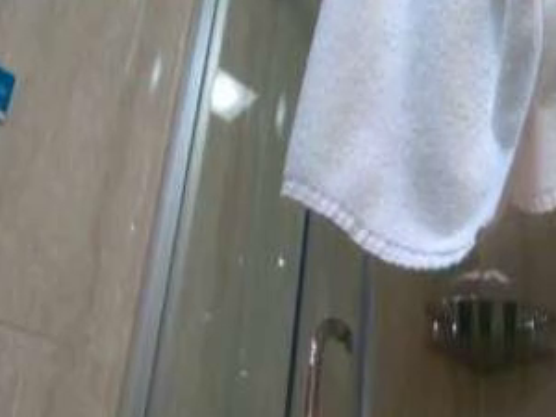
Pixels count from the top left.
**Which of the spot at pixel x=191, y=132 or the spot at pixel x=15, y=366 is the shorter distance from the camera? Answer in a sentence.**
Between the spot at pixel x=191, y=132 and the spot at pixel x=15, y=366, the one more in the foreground is the spot at pixel x=15, y=366.

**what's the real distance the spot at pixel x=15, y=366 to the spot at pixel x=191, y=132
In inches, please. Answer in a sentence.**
A straight line from the spot at pixel x=15, y=366 to the spot at pixel x=191, y=132 would be 15.6 inches long.

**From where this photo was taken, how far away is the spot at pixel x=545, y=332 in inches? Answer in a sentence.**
In this image, the depth of the spot at pixel x=545, y=332 is roughly 53.4 inches.

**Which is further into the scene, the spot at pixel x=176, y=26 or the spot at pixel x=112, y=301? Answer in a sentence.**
Between the spot at pixel x=112, y=301 and the spot at pixel x=176, y=26, the one that lies farther from the camera is the spot at pixel x=176, y=26.

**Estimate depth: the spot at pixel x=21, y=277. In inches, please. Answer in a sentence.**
The estimated depth of the spot at pixel x=21, y=277 from the camera is 35.4 inches.

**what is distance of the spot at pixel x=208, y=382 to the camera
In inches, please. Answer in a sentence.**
From where the picture was taken, the spot at pixel x=208, y=382 is about 38.9 inches away.

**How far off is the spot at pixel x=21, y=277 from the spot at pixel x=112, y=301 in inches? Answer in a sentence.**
The distance separating the spot at pixel x=112, y=301 and the spot at pixel x=21, y=277 is roughly 4.8 inches.

